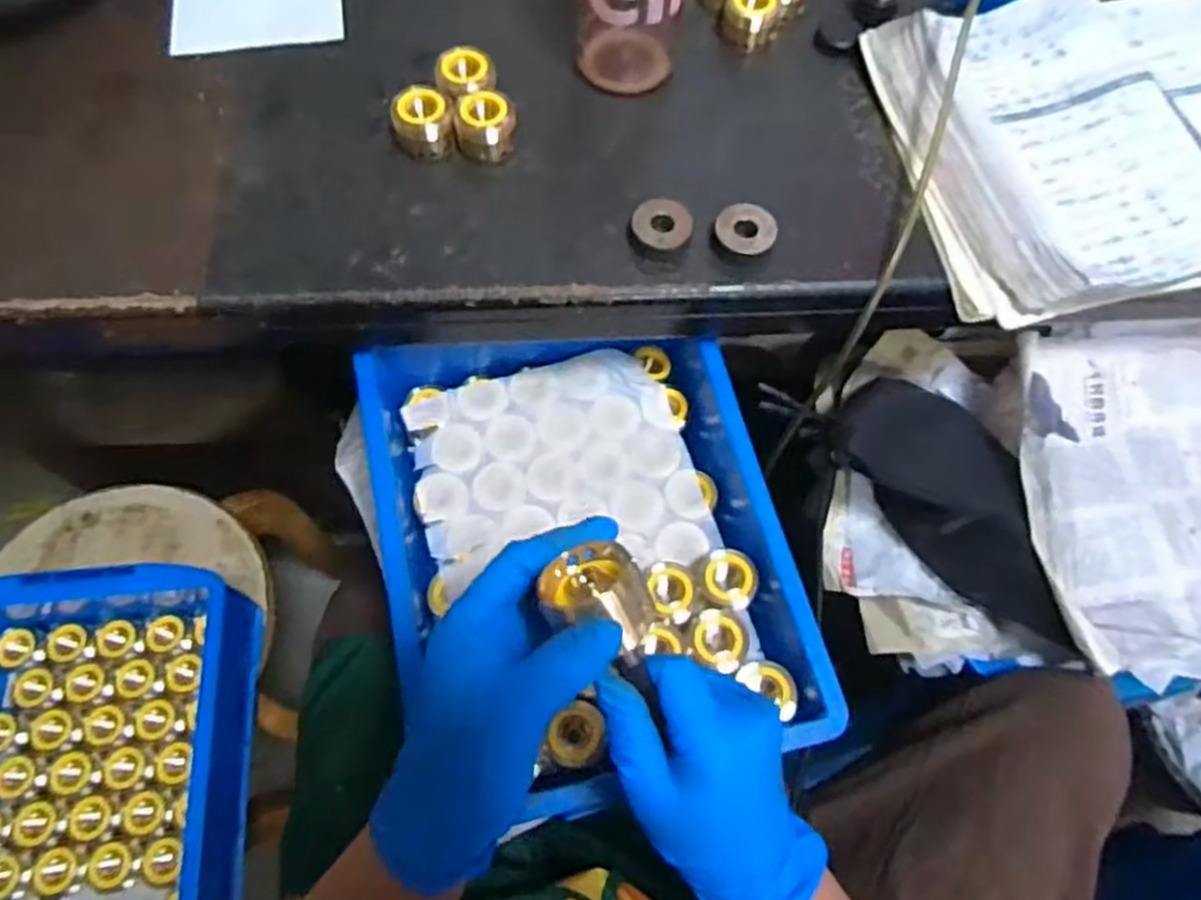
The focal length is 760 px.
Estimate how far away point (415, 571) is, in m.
0.501
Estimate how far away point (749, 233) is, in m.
0.500
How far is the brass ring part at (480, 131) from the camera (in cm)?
53.2
